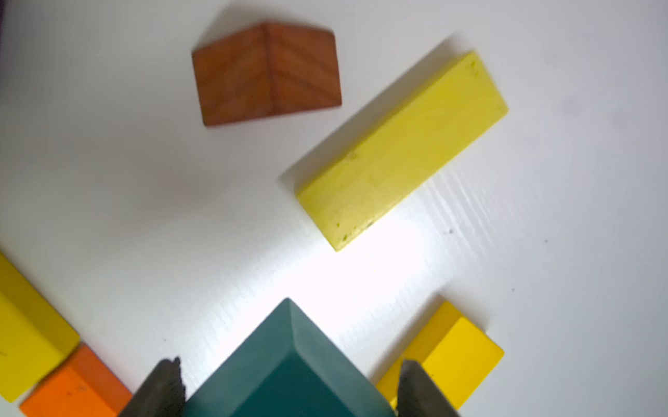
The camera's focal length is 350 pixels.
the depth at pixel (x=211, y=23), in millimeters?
127
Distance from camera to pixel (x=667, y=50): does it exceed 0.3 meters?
No.
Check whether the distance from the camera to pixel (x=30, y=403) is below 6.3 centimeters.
No.
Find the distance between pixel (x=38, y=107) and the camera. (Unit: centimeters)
11.9
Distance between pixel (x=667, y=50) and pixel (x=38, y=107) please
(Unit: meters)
0.270
